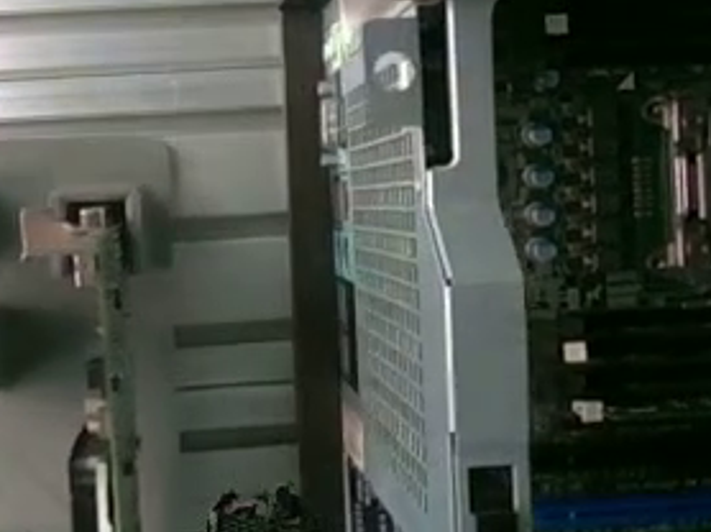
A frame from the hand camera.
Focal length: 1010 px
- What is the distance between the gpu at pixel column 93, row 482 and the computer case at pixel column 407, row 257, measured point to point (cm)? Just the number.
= 12.0
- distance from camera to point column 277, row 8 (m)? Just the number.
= 0.375
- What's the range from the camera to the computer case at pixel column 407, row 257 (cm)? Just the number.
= 25.4
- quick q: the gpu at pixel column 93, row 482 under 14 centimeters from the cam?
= no
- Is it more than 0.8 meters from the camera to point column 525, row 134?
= no
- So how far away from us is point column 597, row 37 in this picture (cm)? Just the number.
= 37.3
